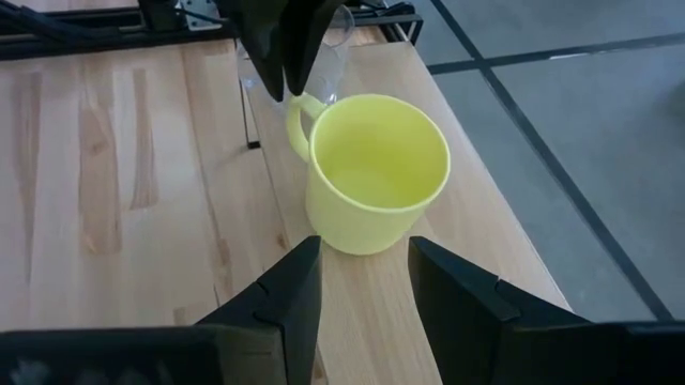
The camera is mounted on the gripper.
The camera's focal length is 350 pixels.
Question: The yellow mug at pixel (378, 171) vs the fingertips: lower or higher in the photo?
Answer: higher

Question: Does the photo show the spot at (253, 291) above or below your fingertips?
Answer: below

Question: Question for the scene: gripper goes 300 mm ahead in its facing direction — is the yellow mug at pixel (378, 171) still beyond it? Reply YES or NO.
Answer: NO

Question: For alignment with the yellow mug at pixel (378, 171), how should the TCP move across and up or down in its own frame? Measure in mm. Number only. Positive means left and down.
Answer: -19, 26

